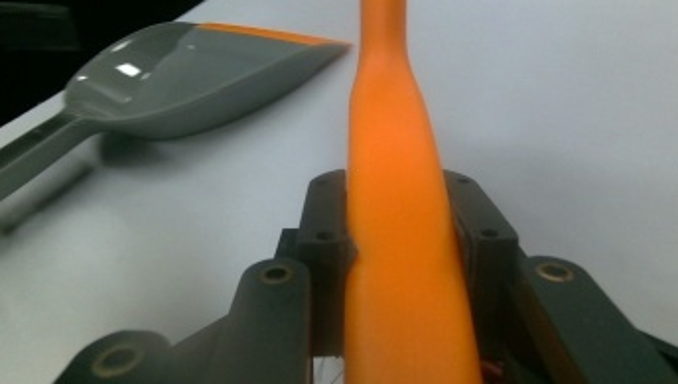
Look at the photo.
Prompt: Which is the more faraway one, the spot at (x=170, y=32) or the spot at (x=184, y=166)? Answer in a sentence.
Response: Between the spot at (x=170, y=32) and the spot at (x=184, y=166), the greater distance from the camera belongs to the spot at (x=170, y=32).

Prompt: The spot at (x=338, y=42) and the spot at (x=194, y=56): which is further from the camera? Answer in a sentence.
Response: Between the spot at (x=338, y=42) and the spot at (x=194, y=56), the more distant from the lens is the spot at (x=194, y=56).

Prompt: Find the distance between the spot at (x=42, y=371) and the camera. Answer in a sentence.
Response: The spot at (x=42, y=371) has a depth from the camera of 17.8 cm.

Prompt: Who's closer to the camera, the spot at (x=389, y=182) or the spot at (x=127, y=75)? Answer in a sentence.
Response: For the spot at (x=389, y=182) versus the spot at (x=127, y=75), closer to the camera is the spot at (x=389, y=182).

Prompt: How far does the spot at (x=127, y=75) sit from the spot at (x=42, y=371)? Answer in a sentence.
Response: The spot at (x=42, y=371) and the spot at (x=127, y=75) sit about 23.1 cm from each other.

